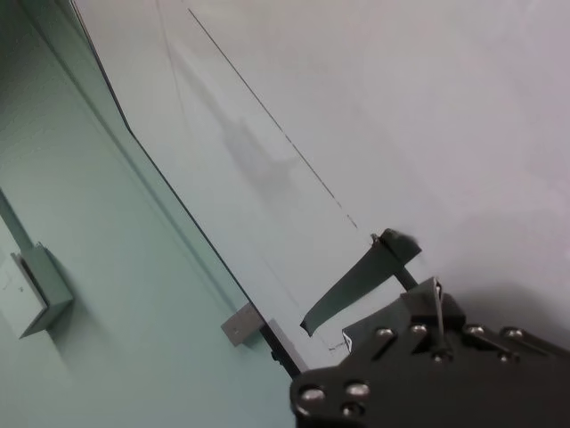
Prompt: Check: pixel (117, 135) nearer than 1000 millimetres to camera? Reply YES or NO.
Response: NO

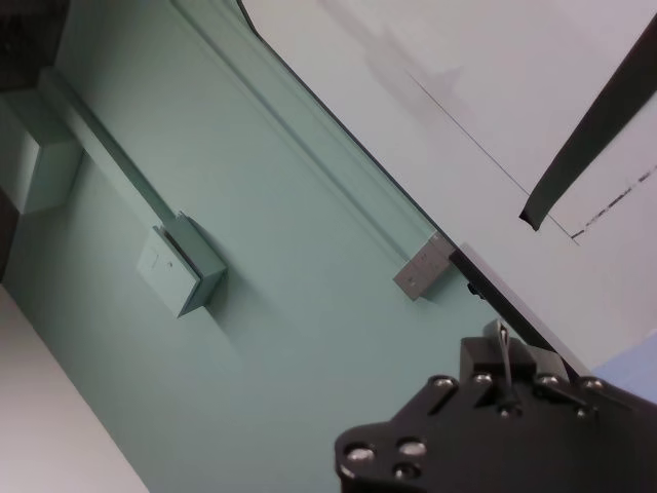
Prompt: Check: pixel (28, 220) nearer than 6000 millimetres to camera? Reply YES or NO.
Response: YES

